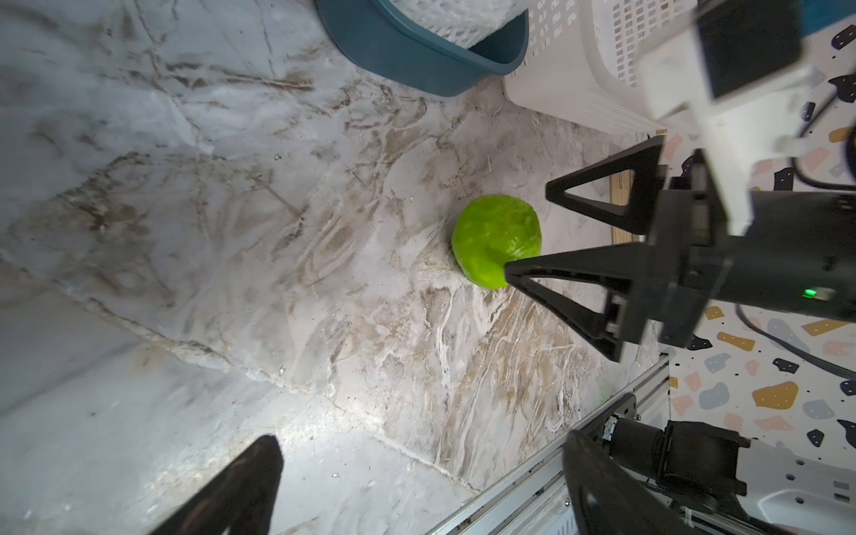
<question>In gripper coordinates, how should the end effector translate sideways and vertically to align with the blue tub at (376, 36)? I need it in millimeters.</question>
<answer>Shift 29 mm left and 129 mm up.</answer>
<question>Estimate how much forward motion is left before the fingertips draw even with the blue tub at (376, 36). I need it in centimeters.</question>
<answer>Estimated 16.4 cm.</answer>
